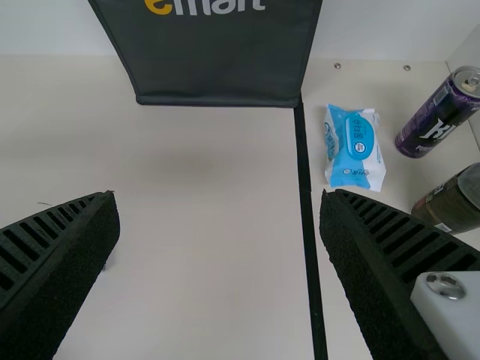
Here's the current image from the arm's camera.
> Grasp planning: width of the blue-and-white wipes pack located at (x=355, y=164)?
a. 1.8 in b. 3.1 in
b.
